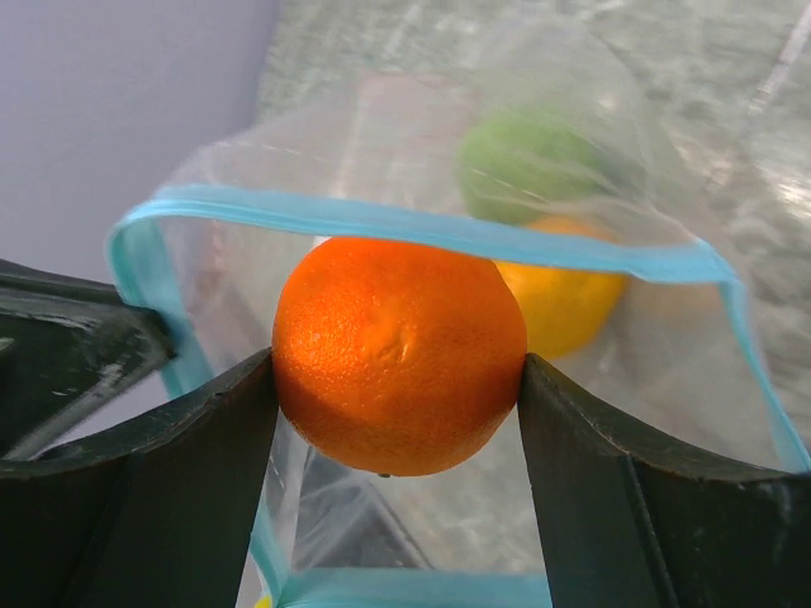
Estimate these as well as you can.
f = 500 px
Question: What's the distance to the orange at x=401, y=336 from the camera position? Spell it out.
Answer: Twelve centimetres.

